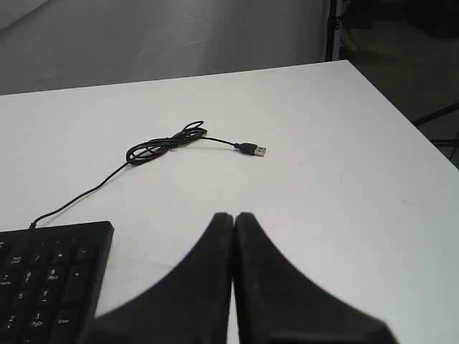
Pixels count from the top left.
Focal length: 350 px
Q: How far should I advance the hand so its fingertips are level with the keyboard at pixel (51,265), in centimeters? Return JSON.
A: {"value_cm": 15.4}
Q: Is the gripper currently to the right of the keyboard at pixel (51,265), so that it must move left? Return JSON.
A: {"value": true}
